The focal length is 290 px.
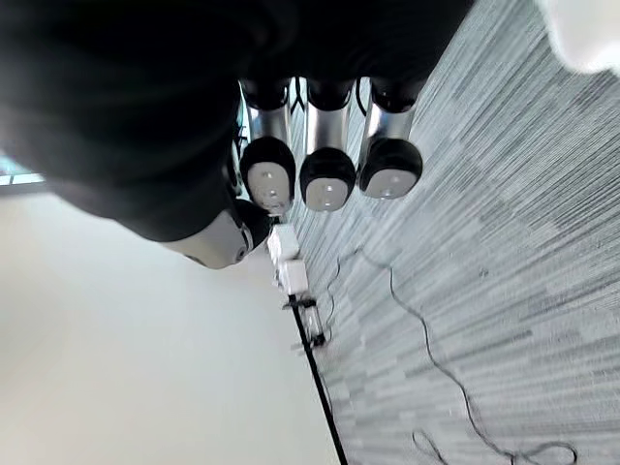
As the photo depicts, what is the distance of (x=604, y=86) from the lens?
25.60 inches

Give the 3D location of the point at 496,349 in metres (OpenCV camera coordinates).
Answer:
(0.686, 0.372, 1.034)

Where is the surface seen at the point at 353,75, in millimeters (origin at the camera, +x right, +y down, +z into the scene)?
(14, -48, 83)

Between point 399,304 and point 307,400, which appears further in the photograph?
point 307,400

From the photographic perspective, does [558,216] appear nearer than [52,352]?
Yes

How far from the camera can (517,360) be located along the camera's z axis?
964mm

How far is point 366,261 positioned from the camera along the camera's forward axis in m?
1.740

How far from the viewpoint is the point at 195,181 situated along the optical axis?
0.295 ft

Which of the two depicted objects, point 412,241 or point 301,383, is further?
point 301,383

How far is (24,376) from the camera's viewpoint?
1.872 m

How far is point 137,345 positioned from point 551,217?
253.1 centimetres

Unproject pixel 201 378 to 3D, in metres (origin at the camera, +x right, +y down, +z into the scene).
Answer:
(-0.777, 1.031, 2.245)

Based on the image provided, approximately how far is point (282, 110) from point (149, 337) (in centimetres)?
257.0

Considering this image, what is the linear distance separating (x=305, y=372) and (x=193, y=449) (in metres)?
1.013

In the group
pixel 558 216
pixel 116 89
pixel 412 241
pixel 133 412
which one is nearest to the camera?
pixel 116 89

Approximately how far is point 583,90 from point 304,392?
2531 millimetres

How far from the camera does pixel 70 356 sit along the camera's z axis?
79.62 inches

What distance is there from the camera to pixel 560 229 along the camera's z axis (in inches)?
31.08

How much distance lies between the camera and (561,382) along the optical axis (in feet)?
2.777

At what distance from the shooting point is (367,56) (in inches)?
3.05

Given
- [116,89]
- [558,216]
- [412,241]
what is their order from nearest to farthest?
[116,89], [558,216], [412,241]

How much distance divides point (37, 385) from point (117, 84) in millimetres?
2656

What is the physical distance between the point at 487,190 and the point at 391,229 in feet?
1.769
